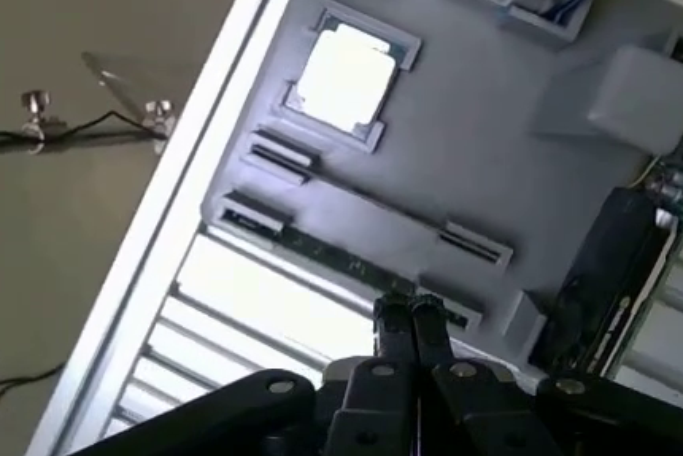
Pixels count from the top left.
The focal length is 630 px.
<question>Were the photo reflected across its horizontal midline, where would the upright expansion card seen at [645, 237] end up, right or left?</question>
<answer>right</answer>
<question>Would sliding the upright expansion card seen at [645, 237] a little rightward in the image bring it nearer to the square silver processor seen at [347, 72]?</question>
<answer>no</answer>
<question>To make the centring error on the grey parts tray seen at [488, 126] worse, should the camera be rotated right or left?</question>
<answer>left</answer>
